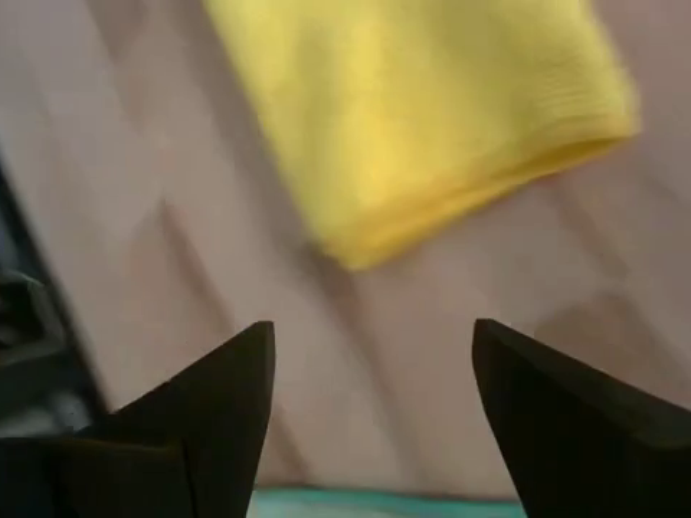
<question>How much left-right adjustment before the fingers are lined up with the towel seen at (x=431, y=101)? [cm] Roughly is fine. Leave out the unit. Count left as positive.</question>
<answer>-2</answer>
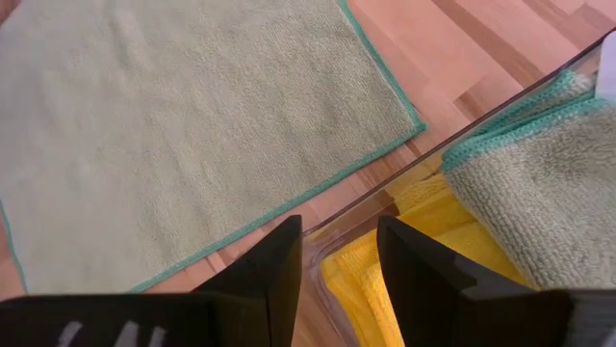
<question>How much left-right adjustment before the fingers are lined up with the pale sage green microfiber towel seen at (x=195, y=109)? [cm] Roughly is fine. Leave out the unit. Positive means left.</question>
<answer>12</answer>
